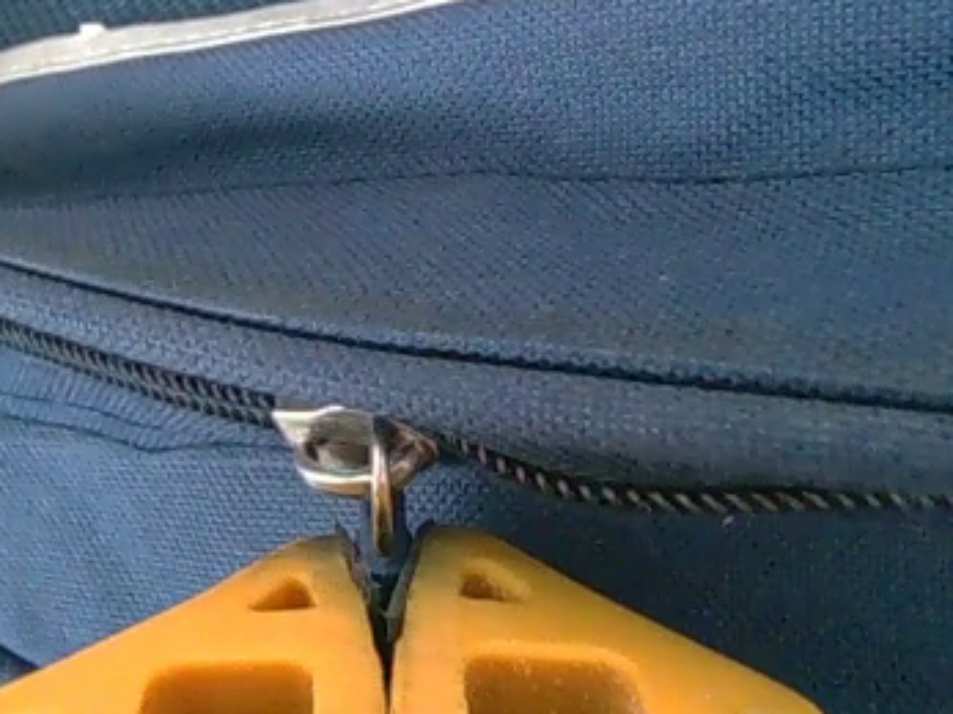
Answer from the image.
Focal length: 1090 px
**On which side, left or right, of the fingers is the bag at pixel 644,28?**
right

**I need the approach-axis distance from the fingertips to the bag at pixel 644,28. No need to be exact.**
roughly 3 centimeters

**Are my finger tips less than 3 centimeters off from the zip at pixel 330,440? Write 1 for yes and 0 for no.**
1

